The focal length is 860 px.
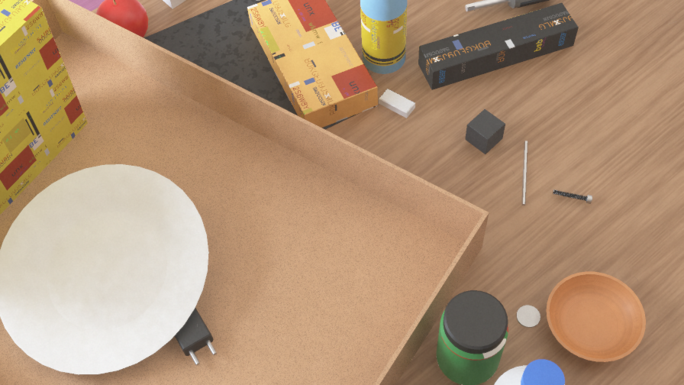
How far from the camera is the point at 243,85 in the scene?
1038 mm

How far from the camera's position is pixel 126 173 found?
3.009ft

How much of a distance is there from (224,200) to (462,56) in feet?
1.058

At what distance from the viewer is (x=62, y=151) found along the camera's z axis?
39.20 inches

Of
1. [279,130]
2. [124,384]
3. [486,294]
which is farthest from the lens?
[279,130]

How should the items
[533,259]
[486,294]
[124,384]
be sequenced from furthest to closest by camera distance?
[533,259] → [124,384] → [486,294]

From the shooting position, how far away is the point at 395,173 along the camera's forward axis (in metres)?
0.883

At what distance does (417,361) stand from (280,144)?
0.298 m

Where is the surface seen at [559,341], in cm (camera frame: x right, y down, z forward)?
(21.0, 14.4, 82.9)

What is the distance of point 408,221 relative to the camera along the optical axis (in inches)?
36.48

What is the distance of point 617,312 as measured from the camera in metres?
0.860

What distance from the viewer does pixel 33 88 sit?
0.889 meters

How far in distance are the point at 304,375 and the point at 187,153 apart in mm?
301

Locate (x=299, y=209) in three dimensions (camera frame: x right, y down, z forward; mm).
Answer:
(-46, 19, 941)

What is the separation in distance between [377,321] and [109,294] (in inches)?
10.87

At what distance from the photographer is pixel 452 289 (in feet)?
2.838

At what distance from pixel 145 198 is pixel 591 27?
0.577m

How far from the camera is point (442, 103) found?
1.011 m

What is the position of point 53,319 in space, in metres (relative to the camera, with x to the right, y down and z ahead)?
(-0.293, 0.129, 0.876)

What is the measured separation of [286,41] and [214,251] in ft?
0.896

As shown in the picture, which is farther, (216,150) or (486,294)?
(216,150)

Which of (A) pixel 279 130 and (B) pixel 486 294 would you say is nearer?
(B) pixel 486 294
